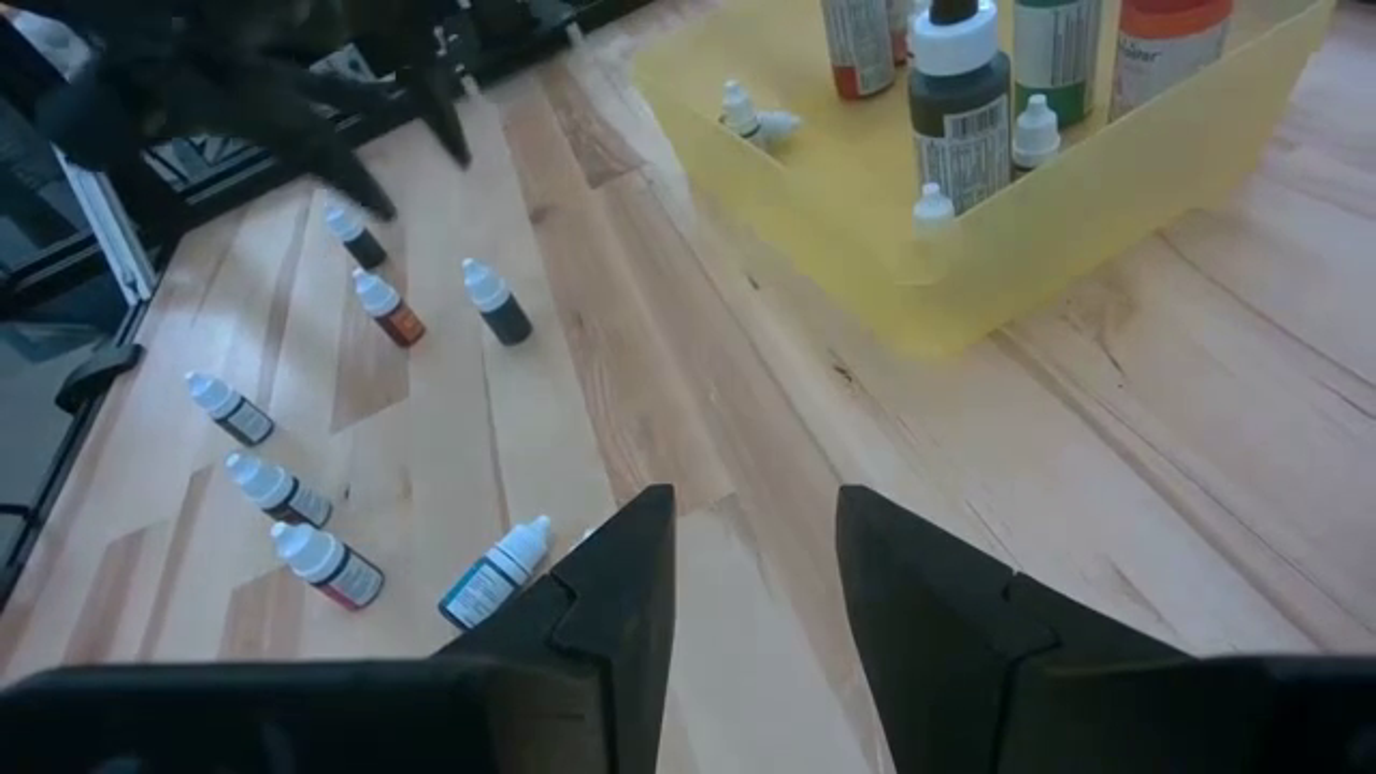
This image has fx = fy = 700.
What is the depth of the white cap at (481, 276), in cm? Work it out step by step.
True span ≈ 2.7 cm
Endpoints: (472, 258), (497, 308)
Apparent span = √((497 - 472)² + (308 - 258)²) = 56 px
Distance = focal length · true span / apparent span = 700 · 2.7 / 56 = 33.8 cm
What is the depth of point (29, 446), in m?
0.460
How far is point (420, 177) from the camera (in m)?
0.556
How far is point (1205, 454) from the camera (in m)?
0.208
